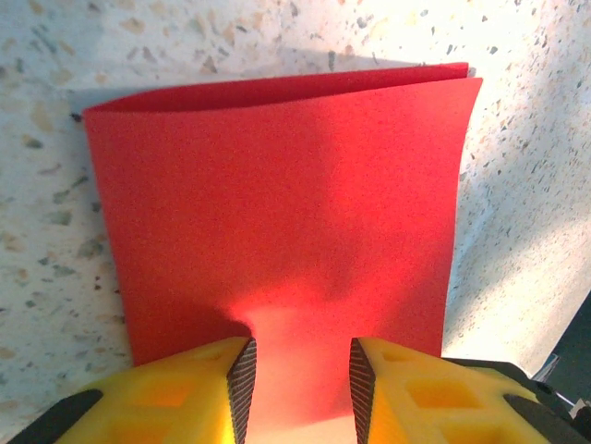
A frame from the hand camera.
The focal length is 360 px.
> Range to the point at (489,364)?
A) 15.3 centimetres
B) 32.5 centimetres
A
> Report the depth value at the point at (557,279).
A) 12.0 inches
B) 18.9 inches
A
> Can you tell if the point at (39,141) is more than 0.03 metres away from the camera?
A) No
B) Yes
B
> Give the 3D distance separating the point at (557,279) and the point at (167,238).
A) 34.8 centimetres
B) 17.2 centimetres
A
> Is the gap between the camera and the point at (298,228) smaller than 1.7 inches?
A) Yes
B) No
B
